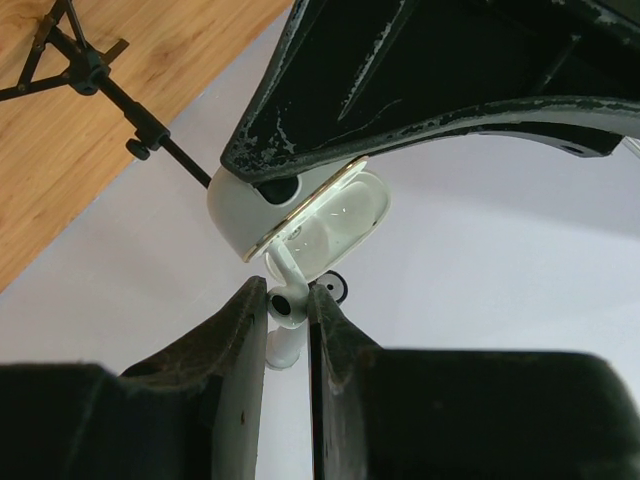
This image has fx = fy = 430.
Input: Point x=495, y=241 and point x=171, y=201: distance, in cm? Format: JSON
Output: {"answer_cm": 55}
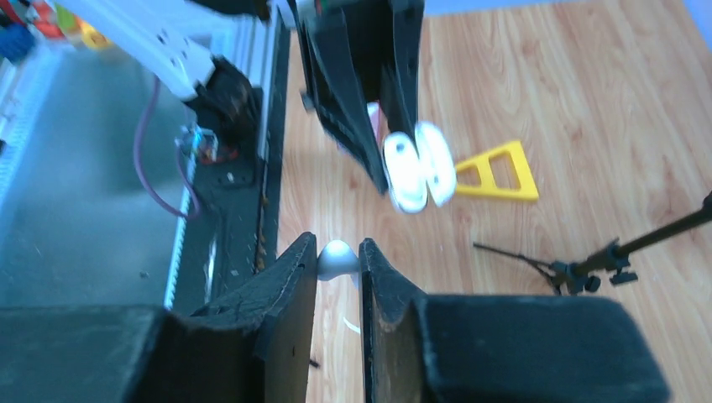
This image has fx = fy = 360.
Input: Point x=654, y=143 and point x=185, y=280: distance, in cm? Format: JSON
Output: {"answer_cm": 72}
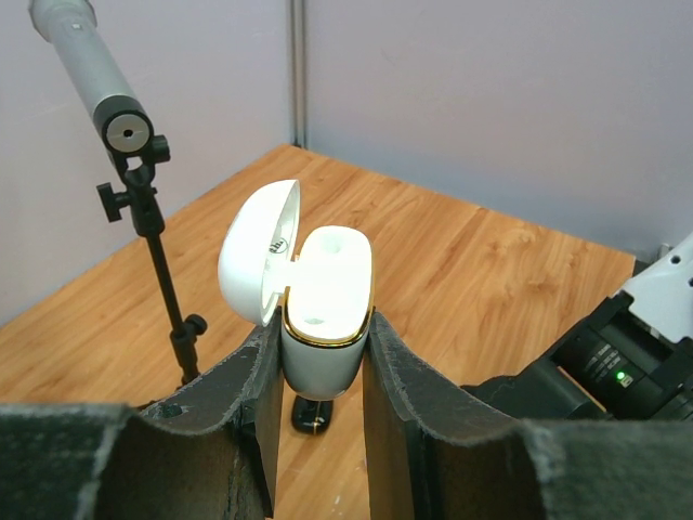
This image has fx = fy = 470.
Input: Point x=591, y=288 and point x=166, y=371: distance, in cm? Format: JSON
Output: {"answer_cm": 61}
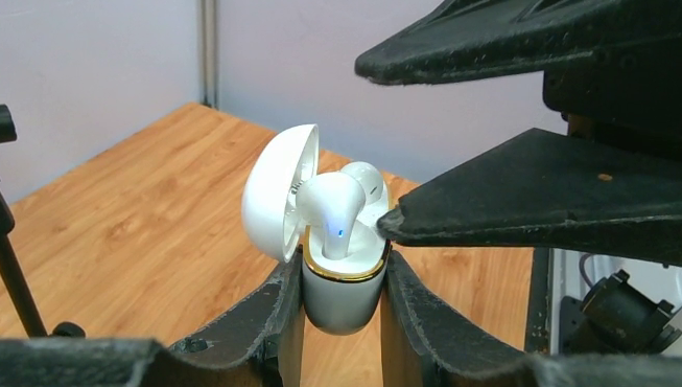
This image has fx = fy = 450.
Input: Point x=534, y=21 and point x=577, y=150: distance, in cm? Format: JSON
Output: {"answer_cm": 6}
